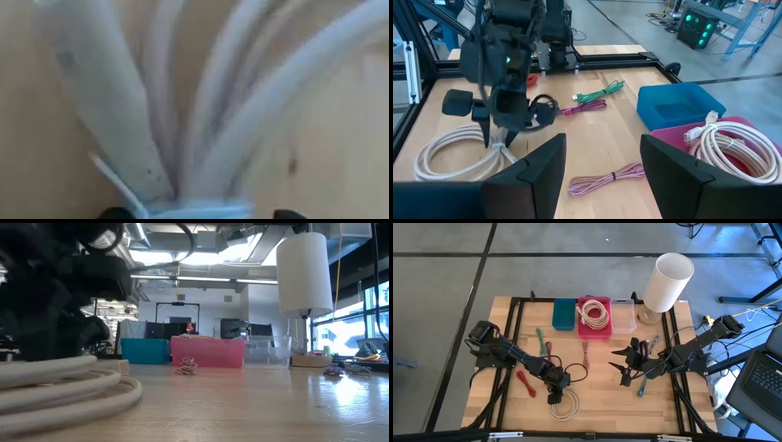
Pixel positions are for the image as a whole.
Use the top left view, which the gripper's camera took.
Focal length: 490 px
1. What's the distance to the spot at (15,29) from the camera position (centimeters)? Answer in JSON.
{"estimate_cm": 10}
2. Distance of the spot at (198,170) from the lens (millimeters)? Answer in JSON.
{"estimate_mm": 107}
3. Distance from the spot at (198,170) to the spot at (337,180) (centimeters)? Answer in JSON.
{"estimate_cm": 5}
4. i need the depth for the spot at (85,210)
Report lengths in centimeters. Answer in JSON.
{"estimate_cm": 11}
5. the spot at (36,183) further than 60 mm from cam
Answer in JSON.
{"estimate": true}
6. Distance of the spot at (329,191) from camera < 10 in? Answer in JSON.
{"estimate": true}
